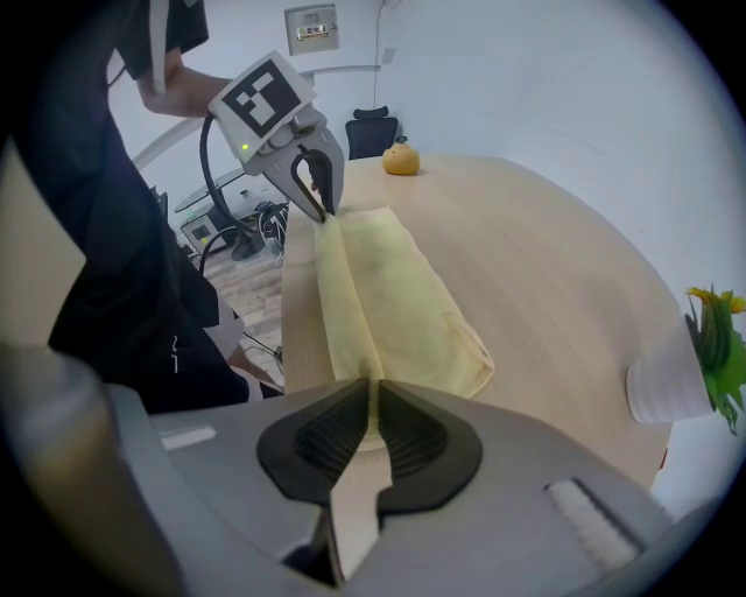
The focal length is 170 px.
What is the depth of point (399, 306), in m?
0.164
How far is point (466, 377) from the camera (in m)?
0.121
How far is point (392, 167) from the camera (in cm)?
38.5
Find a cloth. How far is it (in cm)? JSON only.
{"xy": [394, 322], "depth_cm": 15.4}
